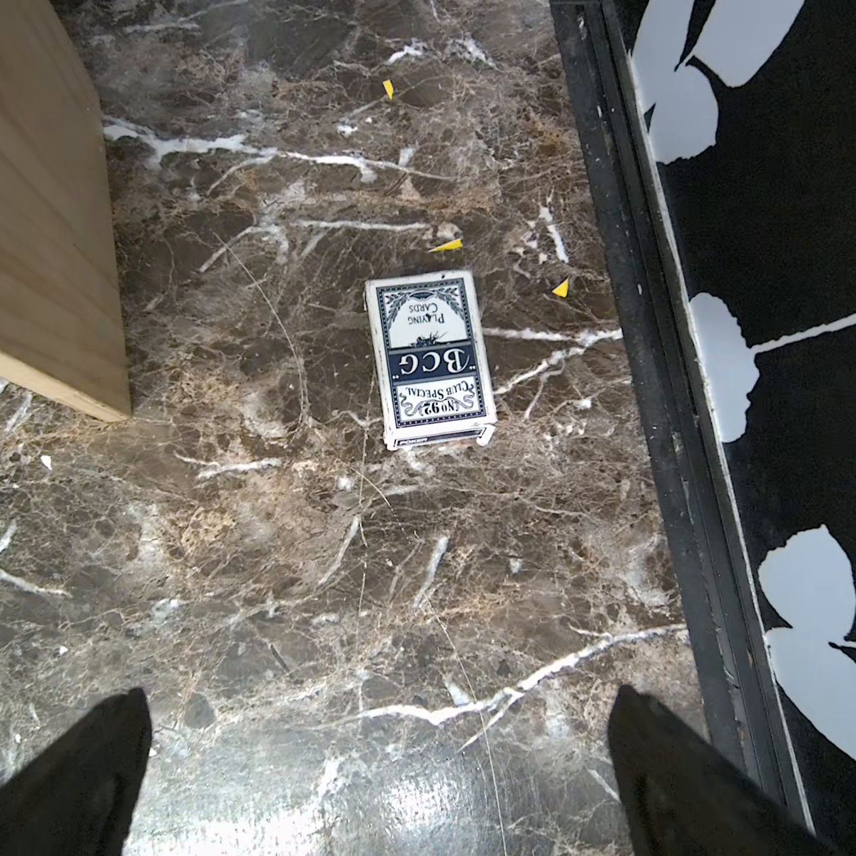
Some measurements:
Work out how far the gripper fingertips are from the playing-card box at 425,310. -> Approximately 9in.
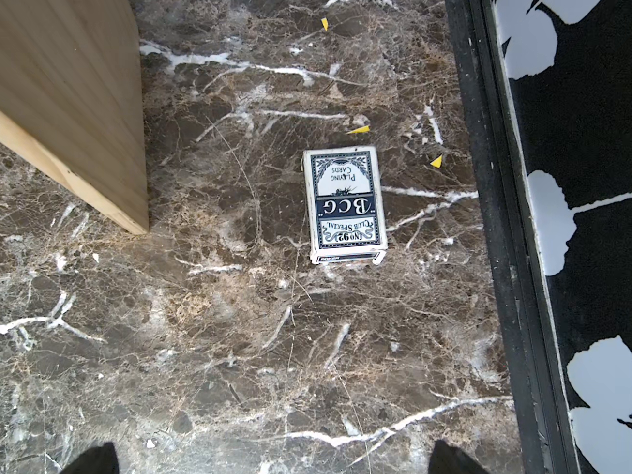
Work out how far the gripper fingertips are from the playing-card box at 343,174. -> Approximately 10in.
